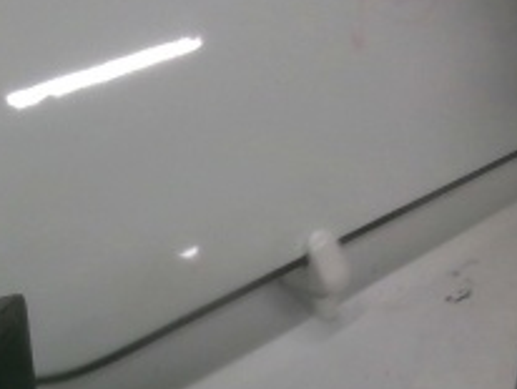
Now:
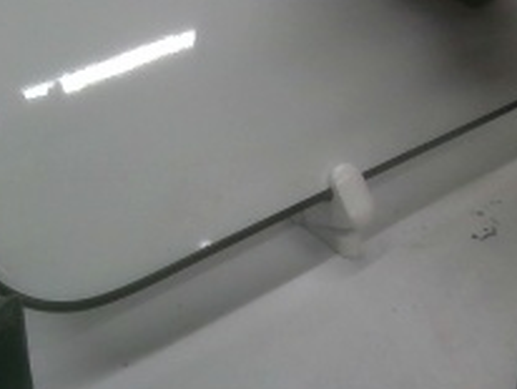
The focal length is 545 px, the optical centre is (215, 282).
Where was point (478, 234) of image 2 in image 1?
[452, 296]
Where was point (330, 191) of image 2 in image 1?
[305, 258]
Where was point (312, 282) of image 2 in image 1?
[288, 345]
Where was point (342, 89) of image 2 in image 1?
[319, 156]
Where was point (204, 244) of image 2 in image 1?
[179, 314]
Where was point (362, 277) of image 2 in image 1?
[338, 340]
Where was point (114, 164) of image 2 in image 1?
[90, 238]
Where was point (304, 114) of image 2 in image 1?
[281, 182]
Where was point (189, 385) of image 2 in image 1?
out of view
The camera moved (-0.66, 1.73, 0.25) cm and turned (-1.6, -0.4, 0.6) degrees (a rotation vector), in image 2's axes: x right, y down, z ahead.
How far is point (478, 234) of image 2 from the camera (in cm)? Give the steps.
Same point in image 1: (452, 296)
Lens distortion: small
Without the rotation = (452, 296) rotated by (1.6, 0.4, -0.6) degrees = (457, 278)
Shift in y = 278 - 234 = 44 px
Pixels from centre = 278 - 282 = -4 px
Depth = (focal length × move down - pixels from centre × move ahead) / shift = (545 × 1.73 - (-4) × 0.25) / 44 = (942.85 - (-1)) / 44 = 943.85 / 44 = 21.5 cm
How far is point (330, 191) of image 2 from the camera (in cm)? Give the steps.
Same point in image 1: (305, 258)
Lens distortion: small
Without the rotation = (305, 258) rotated by (1.6, 0.4, -0.6) degrees = (309, 242)
Shift in y = 242 - 191 = 51 px
Pixels from centre = 242 - 282 = -40 px
Depth = (focal length × move down - pixels from centre × move ahead) / shift = (545 × 1.73 - (-40) × 0.25) / 51 = (942.85 - (-10)) / 51 = 952.85 / 51 = 18.7 cm
